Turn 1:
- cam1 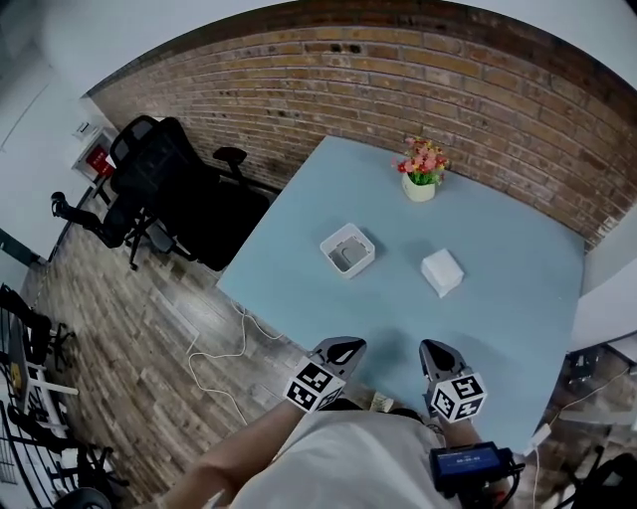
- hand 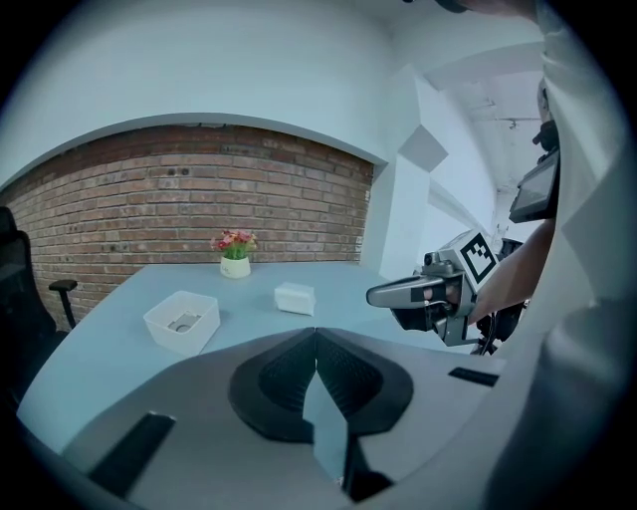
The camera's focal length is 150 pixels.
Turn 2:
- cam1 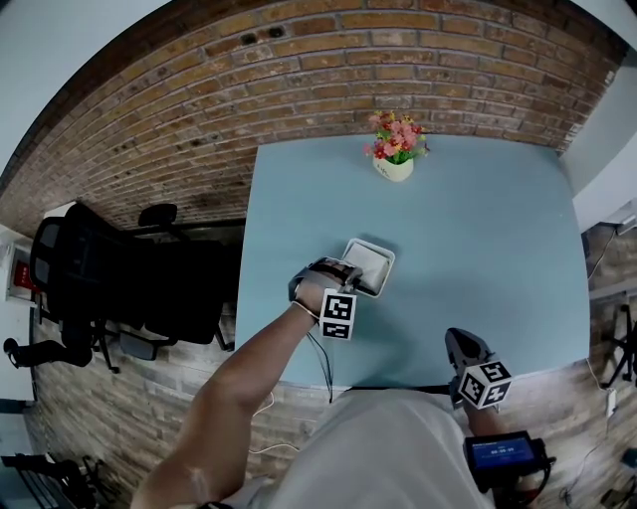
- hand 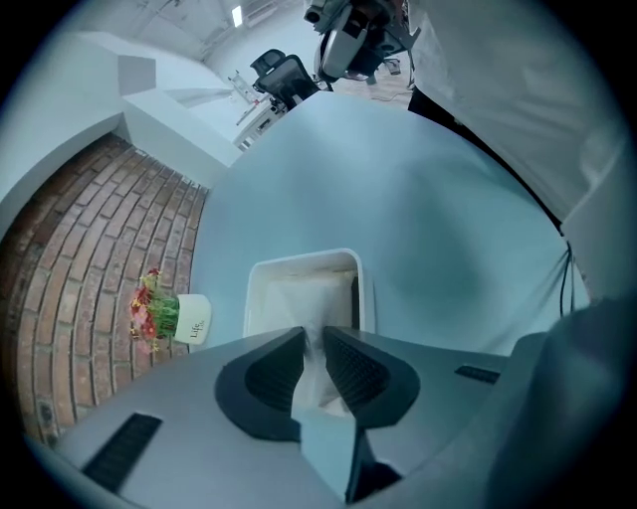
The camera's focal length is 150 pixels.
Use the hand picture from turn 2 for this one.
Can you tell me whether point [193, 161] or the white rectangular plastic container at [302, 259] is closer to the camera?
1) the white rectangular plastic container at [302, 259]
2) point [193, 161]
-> 1) the white rectangular plastic container at [302, 259]
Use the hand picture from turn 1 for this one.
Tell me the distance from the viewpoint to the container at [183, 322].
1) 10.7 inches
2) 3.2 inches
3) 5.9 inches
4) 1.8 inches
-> 1) 10.7 inches
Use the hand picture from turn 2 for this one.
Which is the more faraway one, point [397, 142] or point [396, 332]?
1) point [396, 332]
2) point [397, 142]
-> 2) point [397, 142]
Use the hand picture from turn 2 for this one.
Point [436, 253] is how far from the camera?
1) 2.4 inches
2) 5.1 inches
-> 2) 5.1 inches
